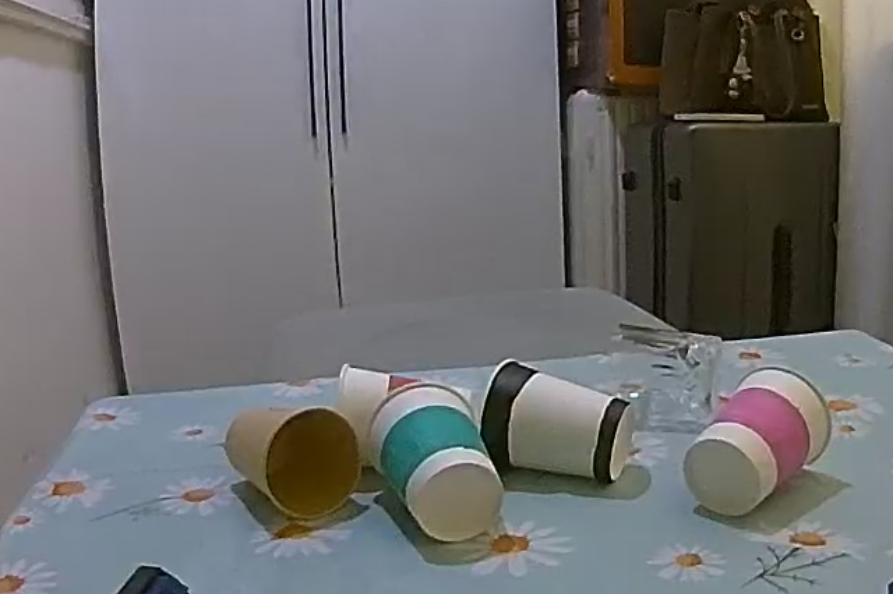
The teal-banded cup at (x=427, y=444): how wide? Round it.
That'd be about 6 cm.
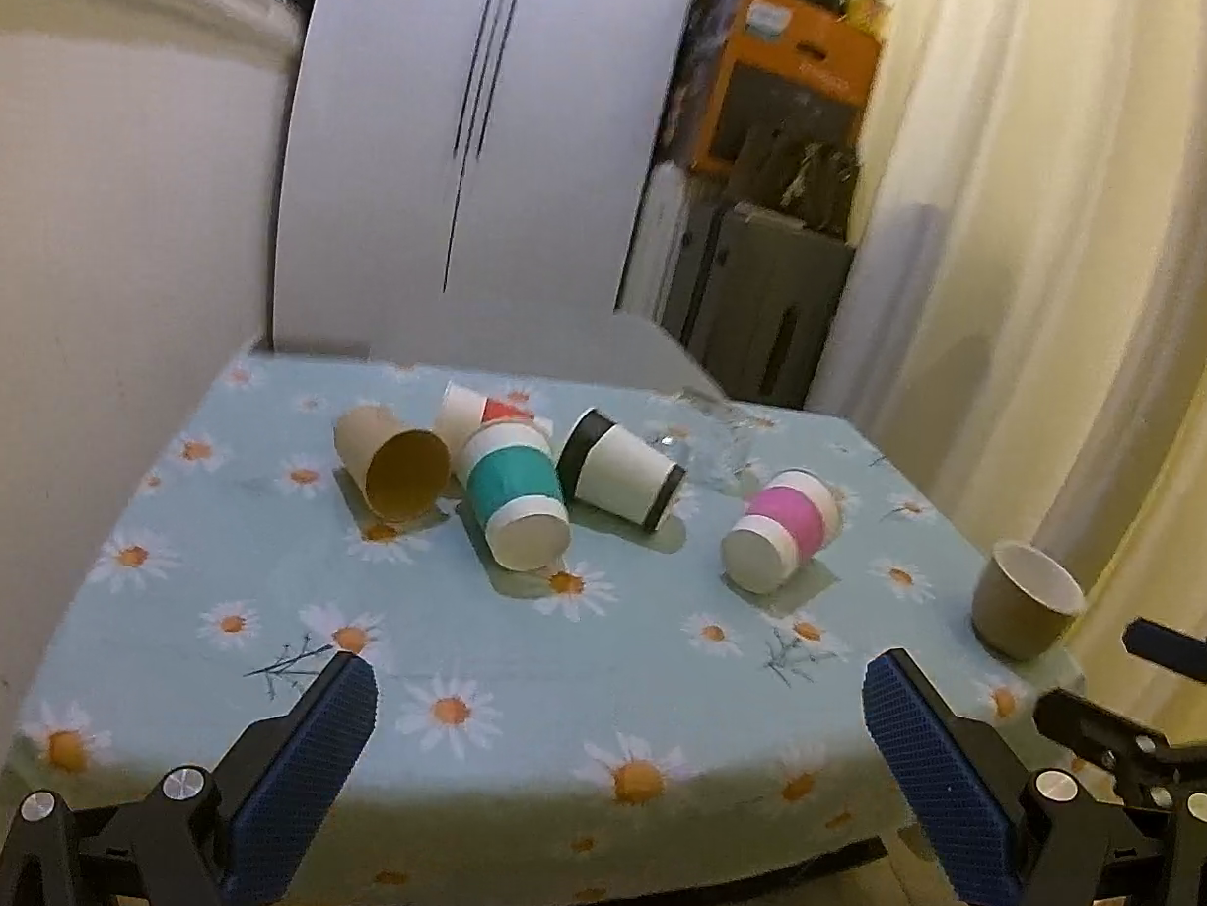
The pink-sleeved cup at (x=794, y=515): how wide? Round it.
That'd be about 6 cm.
